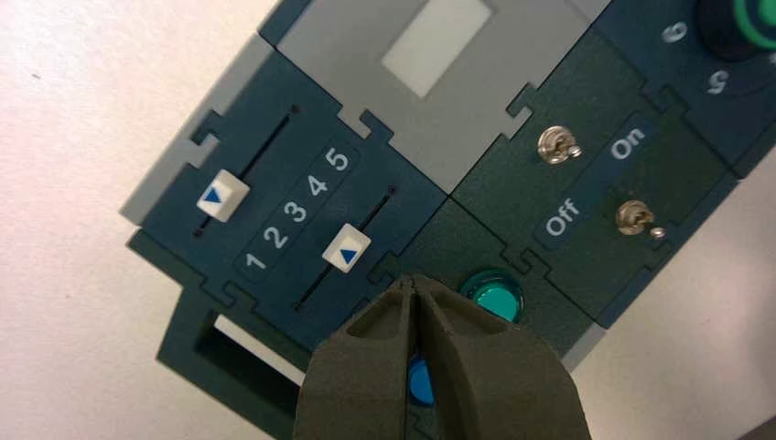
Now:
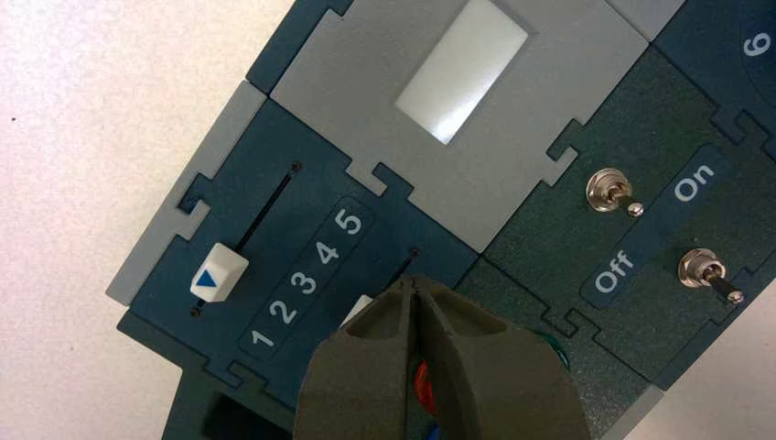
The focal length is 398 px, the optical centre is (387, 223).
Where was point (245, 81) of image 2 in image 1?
[255, 33]
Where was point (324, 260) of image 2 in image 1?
[314, 192]
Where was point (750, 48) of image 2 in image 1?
[670, 34]
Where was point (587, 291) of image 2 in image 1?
[540, 233]
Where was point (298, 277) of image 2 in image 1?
[291, 206]
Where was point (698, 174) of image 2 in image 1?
[631, 136]
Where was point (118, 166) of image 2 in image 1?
[128, 124]
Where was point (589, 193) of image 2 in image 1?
[541, 147]
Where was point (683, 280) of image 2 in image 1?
[620, 228]
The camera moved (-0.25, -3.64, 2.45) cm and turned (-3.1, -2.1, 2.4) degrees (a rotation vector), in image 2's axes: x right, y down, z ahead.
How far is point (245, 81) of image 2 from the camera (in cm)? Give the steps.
In image 1: (255, 33)
Lens distortion: small
With the camera's turn undone = (255, 33) rotated by (3.1, 2.1, -2.4) degrees = (259, 14)
Shift in y = 14 − 81 = -67 px
Pixels from centre = 14 − 223 = -209 px
Depth = (focal length × move down − pixels from centre × move ahead) / shift = (398 × (-3.64) − (-209) × 2.45) / (-67) = (-1448.72 − (-512.05)) / (-67) = -936.67 / (-67) = 14.0 cm
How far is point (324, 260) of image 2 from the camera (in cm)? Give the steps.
In image 1: (314, 192)
Lens distortion: small
With the camera's turn undone = (314, 192) rotated by (3.1, 2.1, -2.4) degrees = (327, 173)
Shift in y = 173 − 260 = -87 px
Pixels from centre = 173 − 223 = -50 px
Depth = (focal length × move down − pixels from centre × move ahead) / shift = (398 × (-3.64) − (-50) × 2.45) / (-87) = (-1448.72 − (-122.5)) / (-87) = -1326.22 / (-87) = 15.2 cm
